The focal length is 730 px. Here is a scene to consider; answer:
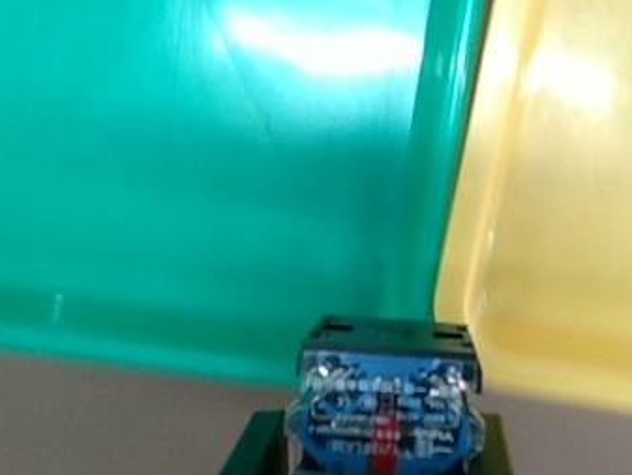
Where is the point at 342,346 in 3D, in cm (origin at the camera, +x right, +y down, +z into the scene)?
(0.5, 2.1, 14.1)

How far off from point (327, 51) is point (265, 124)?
4.2cm

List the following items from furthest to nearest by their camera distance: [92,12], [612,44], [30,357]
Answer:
[30,357], [92,12], [612,44]

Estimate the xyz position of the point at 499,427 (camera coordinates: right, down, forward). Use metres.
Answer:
(0.038, 0.039, 0.147)

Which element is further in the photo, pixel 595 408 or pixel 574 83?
pixel 595 408

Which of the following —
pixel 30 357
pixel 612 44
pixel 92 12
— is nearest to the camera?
pixel 612 44

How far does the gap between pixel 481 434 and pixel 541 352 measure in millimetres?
190

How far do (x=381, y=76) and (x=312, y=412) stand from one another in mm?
207

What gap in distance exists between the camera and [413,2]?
1.012ft

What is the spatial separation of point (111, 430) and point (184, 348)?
0.064 meters

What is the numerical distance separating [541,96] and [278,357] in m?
0.163

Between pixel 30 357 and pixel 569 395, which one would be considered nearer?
pixel 569 395

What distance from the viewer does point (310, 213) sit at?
0.329 m

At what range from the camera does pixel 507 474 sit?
0.428 feet

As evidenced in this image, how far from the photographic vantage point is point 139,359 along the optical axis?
0.327m

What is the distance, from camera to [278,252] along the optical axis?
13.14 inches

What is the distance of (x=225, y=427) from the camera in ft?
1.155

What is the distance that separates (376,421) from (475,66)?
0.644 ft

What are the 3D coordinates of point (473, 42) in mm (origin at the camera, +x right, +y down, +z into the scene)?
(64, -80, 288)

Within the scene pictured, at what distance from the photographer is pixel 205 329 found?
1.102 ft

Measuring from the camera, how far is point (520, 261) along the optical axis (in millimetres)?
325

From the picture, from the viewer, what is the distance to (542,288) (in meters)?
0.326
